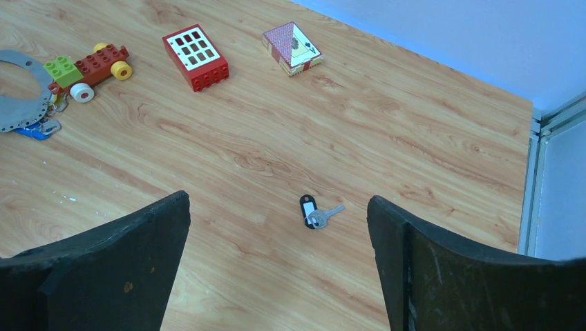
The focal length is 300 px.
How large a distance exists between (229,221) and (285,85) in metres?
0.24

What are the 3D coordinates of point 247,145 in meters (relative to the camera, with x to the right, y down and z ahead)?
(-0.062, -0.027, 0.439)

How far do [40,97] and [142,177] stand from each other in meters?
0.20

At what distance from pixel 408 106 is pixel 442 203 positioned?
0.17m

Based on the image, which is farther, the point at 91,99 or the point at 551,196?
the point at 551,196

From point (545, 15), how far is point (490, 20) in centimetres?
6.6

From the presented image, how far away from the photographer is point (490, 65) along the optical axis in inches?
20.38

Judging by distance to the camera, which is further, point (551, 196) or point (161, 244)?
point (551, 196)

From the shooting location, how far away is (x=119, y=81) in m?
0.46

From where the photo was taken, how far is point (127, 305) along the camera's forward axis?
9.1cm

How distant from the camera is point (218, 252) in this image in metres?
0.38

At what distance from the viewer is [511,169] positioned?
18.62 inches

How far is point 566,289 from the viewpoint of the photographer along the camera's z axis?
0.05 m

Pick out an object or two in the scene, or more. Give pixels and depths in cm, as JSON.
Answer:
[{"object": "table", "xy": [414, 138], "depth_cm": 47.7}, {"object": "stray black-tagged key", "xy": [310, 207], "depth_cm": 40.9}]

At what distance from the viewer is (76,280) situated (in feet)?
0.23

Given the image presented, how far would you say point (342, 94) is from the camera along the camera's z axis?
49.6 cm

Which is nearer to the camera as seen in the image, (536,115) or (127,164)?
(127,164)

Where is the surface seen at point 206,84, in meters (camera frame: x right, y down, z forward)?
(-0.132, -0.125, 0.465)
